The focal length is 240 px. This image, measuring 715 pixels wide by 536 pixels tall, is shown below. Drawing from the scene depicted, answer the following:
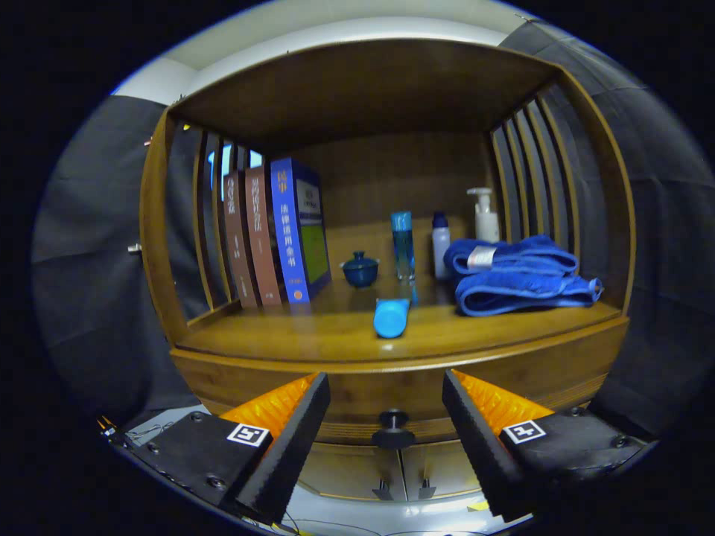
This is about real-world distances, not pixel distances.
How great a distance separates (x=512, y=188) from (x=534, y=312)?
0.351 m

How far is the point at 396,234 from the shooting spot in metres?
0.417

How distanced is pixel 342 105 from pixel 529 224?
0.413 m

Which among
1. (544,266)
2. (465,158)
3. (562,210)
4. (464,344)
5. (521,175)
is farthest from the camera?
(465,158)

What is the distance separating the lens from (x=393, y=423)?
6.88 inches

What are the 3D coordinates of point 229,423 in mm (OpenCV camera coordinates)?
(-53, 67, 65)

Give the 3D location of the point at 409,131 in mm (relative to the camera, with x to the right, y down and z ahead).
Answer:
(106, -361, 467)

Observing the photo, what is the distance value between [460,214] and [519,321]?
0.355 metres

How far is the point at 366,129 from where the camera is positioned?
44.4cm

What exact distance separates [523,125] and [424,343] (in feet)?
1.501

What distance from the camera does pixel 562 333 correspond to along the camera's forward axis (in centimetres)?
16.0

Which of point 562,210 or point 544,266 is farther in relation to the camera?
point 562,210

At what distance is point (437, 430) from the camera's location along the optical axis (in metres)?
0.180

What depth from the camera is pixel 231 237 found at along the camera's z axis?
1.219 feet

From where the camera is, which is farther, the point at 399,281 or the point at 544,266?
the point at 399,281

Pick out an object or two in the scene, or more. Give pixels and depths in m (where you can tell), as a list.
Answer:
- tall blue bottle [404,245]: 0.421 m
- drawer [389,387]: 0.181 m
- white bottle [440,254]
- small lidded cup [360,268]: 0.418 m
- pump bottle [486,217]: 0.392 m
- blue tube [392,318]: 0.220 m

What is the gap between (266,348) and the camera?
227mm

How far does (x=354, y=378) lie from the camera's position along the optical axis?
0.183 m
